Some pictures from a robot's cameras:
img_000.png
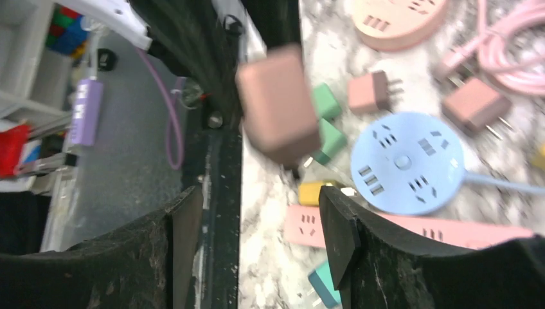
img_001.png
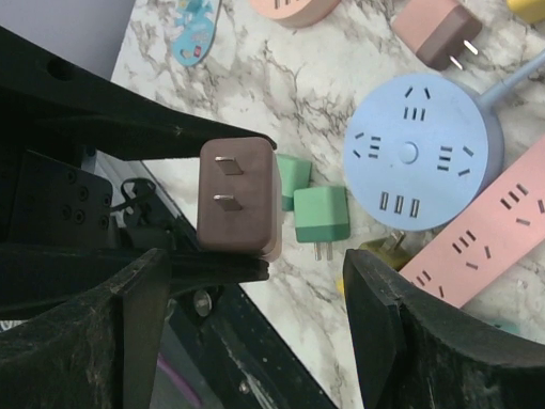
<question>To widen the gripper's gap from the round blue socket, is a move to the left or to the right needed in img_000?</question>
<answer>left</answer>
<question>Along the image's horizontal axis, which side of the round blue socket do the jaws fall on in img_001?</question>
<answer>left</answer>
